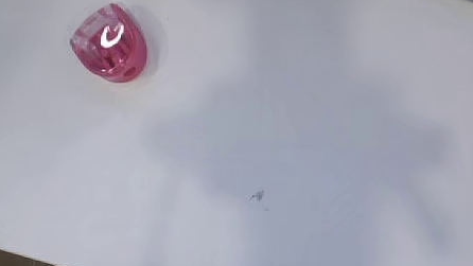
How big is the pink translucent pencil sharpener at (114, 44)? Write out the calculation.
Physical span ≈ 3.8 cm
Edge pixels: (89, 70), (135, 23)
Span in pixels = √((135 − 89)² + (70 − 23)²) = 66 px
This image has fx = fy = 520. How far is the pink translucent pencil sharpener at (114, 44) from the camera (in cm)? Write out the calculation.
Distance from the camera = focal length × physical span ÷ span in pixels = 520 × 3.8 ÷ 66 = 29.9 cm
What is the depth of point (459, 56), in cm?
28.1
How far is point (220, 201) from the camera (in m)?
0.306
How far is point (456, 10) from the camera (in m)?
0.281
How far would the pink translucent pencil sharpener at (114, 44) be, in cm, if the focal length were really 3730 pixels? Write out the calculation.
Distance from the camera = focal length × physical span ÷ span in pixels = 3730 × 3.8 ÷ 66 = 214.8 cm
